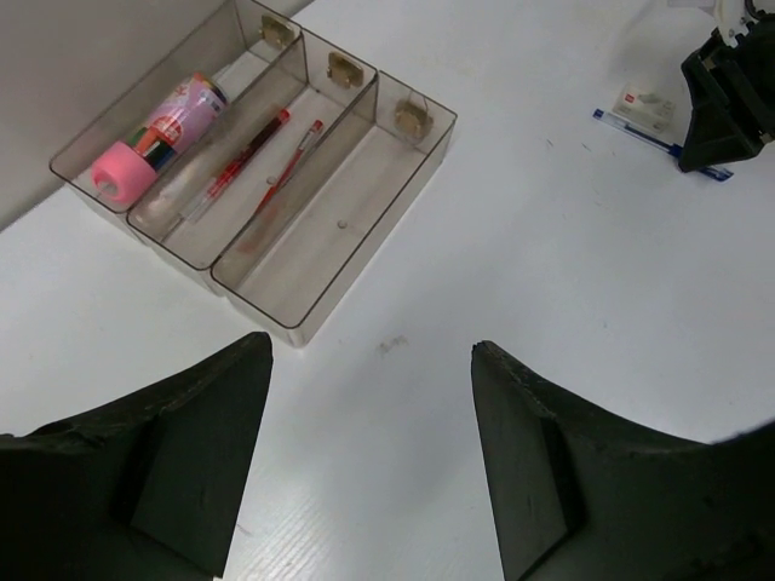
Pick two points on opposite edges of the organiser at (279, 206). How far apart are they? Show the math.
True size ≈ 24.4 cm
Opposite edges: (149, 72), (383, 239)
Apparent size = √((383 - 149)² + (239 - 72)²) = 287 px
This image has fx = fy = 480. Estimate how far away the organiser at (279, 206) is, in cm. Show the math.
Depth = focal length · true size / apparent size = 480 · 24.4 / 287 = 40.8 cm
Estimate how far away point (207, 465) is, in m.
0.100
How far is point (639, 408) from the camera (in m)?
0.390
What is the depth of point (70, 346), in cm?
37.0
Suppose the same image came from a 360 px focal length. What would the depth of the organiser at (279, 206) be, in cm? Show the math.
Depth = focal length · true size / apparent size = 360 · 24.4 / 287 = 30.6 cm
